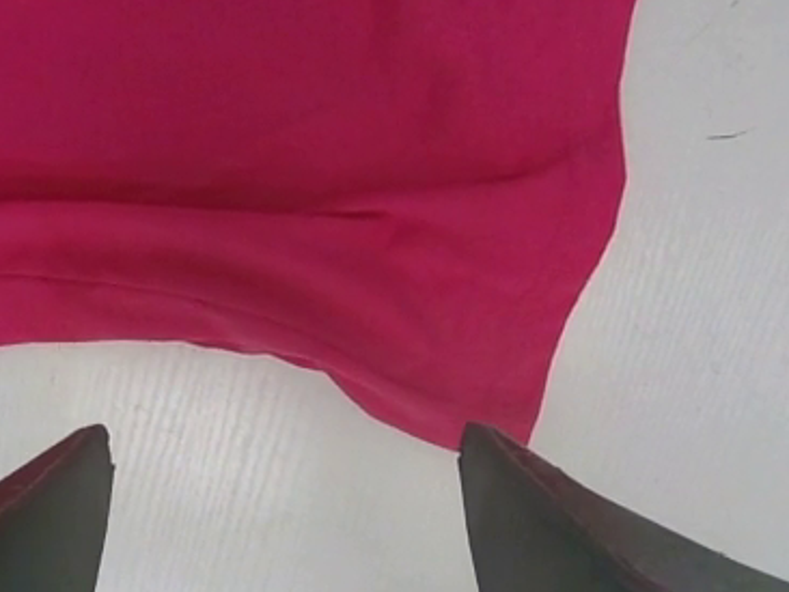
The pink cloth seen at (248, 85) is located 181 mm from the end effector's fingertips.
